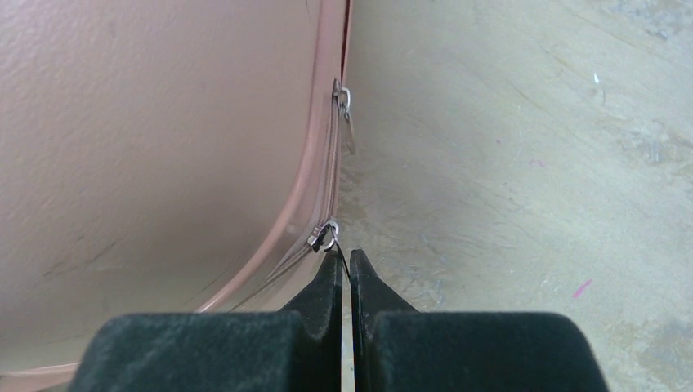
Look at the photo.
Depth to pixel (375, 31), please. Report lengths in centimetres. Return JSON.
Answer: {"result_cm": 29.7}
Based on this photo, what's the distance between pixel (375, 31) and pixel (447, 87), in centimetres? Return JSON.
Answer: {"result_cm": 7.9}
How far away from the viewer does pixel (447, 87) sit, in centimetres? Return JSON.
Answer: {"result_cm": 27.7}
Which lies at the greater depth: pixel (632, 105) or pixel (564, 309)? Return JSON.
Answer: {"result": "pixel (632, 105)"}
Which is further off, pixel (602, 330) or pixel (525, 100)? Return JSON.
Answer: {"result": "pixel (525, 100)"}
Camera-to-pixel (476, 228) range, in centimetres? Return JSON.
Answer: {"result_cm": 24.4}
